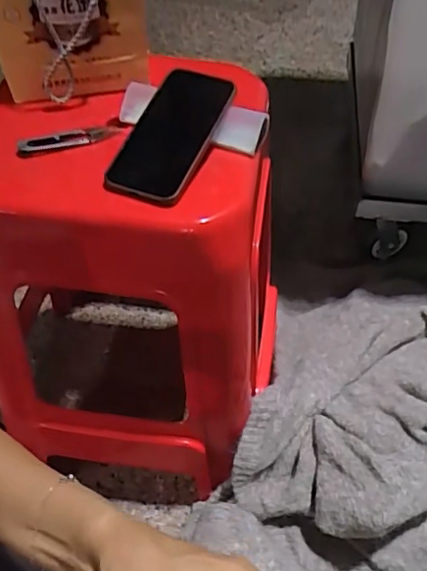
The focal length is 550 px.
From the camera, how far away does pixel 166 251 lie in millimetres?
523

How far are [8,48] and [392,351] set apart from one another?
0.653 m

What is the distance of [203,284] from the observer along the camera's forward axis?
550 mm

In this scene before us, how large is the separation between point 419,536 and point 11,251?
0.601 meters

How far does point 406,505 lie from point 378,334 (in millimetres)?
313

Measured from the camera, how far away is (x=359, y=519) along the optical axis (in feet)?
2.027

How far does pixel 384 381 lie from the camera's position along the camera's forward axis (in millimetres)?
799

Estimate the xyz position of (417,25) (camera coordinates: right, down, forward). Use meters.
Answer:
(0.286, -0.350, 0.840)

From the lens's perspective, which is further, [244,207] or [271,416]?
[271,416]

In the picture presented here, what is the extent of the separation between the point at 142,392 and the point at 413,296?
521 millimetres

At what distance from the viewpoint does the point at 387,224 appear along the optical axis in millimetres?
1060

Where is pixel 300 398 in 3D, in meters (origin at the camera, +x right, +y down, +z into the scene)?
(0.119, 0.158, 0.736)

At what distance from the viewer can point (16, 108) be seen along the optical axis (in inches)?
24.22

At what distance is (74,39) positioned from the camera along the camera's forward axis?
1.942ft

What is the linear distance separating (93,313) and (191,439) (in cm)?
41.8

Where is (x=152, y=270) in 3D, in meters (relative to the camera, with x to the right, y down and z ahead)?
(-0.058, -0.010, 0.538)

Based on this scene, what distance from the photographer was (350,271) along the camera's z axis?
1110 millimetres

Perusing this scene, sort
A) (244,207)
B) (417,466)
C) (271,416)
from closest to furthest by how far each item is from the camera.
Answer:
(244,207), (417,466), (271,416)

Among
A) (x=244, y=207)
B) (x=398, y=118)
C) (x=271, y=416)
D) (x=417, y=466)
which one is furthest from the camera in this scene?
(x=398, y=118)

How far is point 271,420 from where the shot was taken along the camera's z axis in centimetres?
70.8

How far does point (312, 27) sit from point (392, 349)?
50.09 inches

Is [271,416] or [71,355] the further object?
[71,355]
